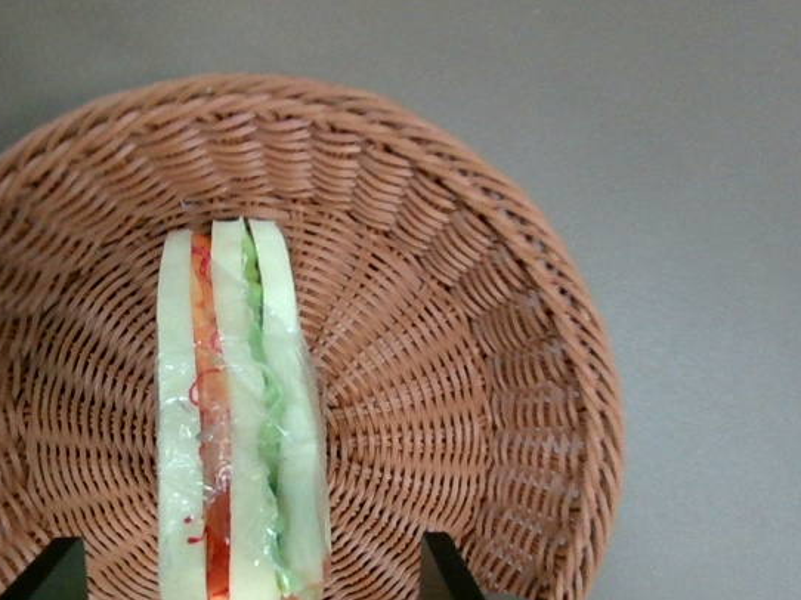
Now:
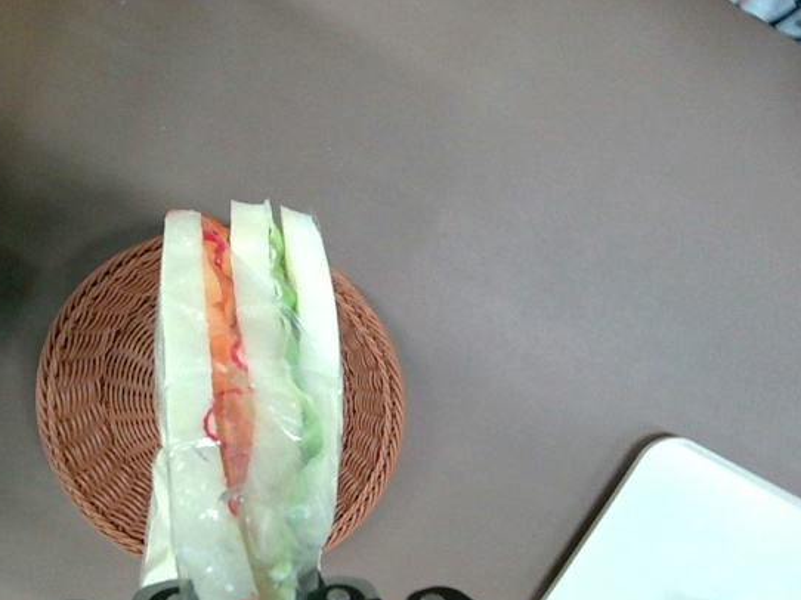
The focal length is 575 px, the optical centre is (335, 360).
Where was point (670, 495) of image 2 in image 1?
out of view
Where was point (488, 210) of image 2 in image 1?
[779, 186]
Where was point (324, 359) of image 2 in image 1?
moved
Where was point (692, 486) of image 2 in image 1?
out of view
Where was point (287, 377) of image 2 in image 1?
moved
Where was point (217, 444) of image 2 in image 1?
moved
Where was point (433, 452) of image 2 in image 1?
[592, 595]
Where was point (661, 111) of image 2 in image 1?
out of view
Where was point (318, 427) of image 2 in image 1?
moved
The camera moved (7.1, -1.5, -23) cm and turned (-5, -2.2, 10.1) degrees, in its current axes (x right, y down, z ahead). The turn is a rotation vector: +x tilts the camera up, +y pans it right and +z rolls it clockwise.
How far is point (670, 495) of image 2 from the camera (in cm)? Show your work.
Match in image 1: out of view, so can't triangulate
Depth ≈ 54.5 cm
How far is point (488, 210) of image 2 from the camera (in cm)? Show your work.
Match in image 1: (779, 186)
Lens distortion: small
Corrected for the turn = (779, 186) rotated by (5, 2.2, -10.1) degrees = (788, 40)
Shift in x = 788 − 488 = 300 px
Pixels from centre = 788 − 335 = 453 px
Depth = (focal length × move right − pixels from centre × move ahead) ÷ shift = (575 × 7.1 − 453 × (-23)) ÷ 300 = (4082.5 − (-10419)) ÷ 300 = 14501.5 ÷ 300 = 48.3 cm
